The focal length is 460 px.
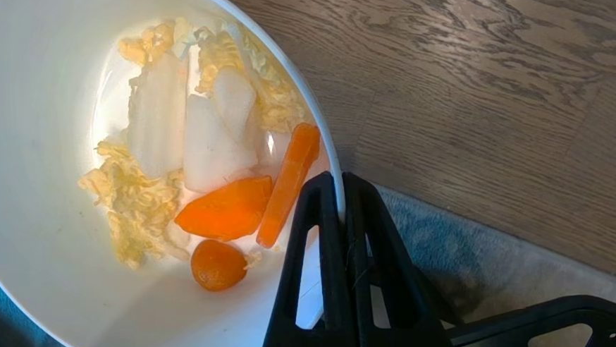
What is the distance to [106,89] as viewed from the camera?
163mm

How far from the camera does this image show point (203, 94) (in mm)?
149

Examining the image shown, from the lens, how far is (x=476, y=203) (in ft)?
2.42

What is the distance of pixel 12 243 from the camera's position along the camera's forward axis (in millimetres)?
144

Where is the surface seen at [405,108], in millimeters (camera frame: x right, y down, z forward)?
(155, -101, 731)

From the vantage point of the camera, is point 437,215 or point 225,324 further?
point 437,215

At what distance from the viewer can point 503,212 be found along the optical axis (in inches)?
28.74

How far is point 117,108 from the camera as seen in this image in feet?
0.53

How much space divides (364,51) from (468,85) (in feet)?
0.55

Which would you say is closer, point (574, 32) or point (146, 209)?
point (146, 209)

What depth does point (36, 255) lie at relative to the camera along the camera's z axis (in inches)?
5.85

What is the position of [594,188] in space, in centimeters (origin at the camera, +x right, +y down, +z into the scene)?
(43.7, 2.4, 69.4)

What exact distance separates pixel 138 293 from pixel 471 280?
706 mm

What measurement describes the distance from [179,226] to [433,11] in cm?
63.2

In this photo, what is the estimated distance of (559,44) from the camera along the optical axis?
666mm

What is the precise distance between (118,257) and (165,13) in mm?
86

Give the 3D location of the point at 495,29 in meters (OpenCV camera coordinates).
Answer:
(0.274, -0.209, 0.680)

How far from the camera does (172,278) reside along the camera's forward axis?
166 millimetres

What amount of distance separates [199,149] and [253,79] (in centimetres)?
2.9

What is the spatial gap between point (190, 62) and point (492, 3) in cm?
64.1

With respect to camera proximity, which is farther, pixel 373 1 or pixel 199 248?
pixel 373 1
